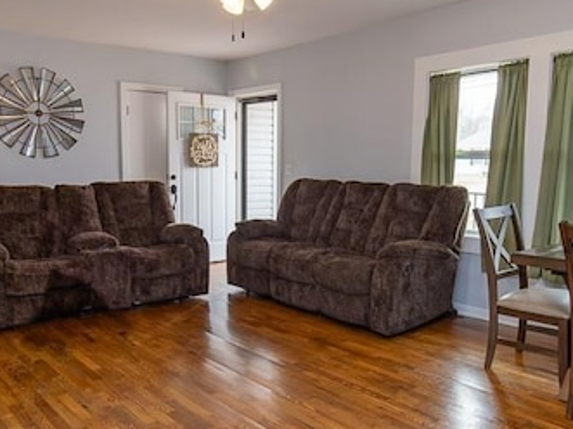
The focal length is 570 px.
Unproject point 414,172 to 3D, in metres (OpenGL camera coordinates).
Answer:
(1.14, 0.37, -4.97)

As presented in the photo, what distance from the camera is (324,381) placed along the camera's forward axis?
3196 millimetres

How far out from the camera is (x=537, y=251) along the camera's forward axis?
10.2 feet

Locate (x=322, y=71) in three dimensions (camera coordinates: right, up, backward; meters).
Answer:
(0.38, 1.46, -5.87)

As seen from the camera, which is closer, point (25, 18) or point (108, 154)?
point (25, 18)

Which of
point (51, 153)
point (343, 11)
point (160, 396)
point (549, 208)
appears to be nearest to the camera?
point (160, 396)

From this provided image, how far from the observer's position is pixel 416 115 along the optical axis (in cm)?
492

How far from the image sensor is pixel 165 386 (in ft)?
10.3

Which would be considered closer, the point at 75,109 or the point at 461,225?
the point at 461,225

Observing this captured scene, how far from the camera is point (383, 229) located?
4.68 metres

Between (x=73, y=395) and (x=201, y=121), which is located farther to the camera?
(x=201, y=121)

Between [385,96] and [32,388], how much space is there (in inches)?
146

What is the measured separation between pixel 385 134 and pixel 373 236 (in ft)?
3.50

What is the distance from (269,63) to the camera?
6.63m

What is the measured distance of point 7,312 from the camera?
4219 millimetres

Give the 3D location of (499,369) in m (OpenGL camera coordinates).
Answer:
(1.29, -0.94, -3.33)

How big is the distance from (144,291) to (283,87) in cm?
285

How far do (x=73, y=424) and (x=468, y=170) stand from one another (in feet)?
11.6

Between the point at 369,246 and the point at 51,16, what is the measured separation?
338 centimetres

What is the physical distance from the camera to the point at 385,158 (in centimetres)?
525

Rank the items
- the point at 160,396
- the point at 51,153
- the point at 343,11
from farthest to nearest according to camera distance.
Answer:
the point at 51,153 > the point at 343,11 > the point at 160,396

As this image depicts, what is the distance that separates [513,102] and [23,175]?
182 inches

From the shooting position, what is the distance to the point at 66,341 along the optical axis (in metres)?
3.97
